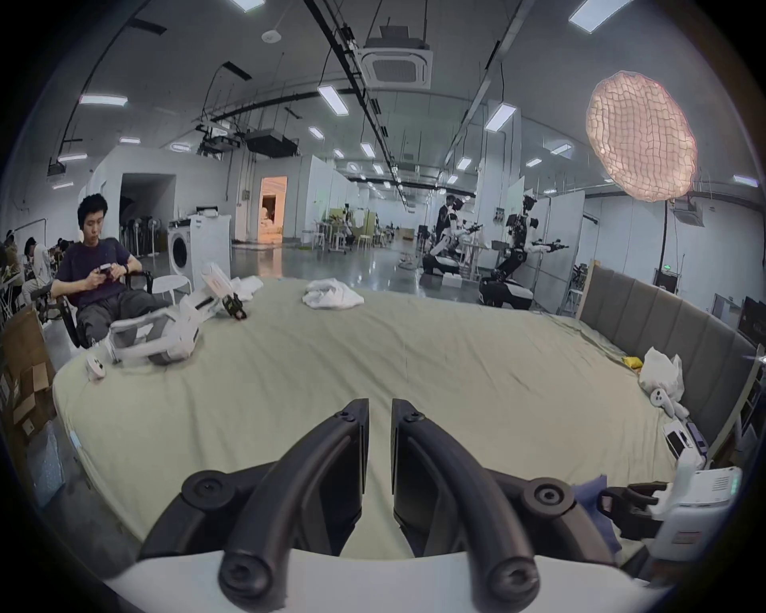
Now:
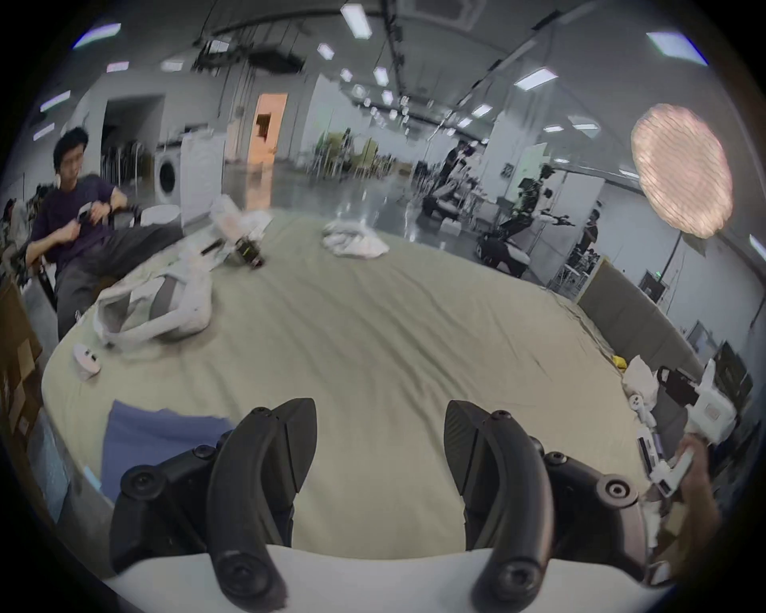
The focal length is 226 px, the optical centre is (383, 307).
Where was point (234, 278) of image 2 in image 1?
[220, 326]
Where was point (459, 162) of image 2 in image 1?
[450, 217]
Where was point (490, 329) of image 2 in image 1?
[458, 355]
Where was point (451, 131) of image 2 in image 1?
[443, 190]
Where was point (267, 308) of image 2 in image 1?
[240, 346]
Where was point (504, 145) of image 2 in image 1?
[491, 191]
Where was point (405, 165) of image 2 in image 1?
[408, 232]
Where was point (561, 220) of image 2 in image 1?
[553, 245]
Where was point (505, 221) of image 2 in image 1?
[502, 262]
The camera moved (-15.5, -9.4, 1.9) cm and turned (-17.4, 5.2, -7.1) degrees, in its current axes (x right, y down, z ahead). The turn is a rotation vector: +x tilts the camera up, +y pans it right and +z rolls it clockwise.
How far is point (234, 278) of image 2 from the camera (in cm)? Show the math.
In image 1: (220, 326)
Lens distortion: too large to triangulate
Depth: about 46.5 cm
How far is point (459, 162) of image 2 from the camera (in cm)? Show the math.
In image 1: (450, 217)
Lens distortion: too large to triangulate
Depth: about 328.1 cm
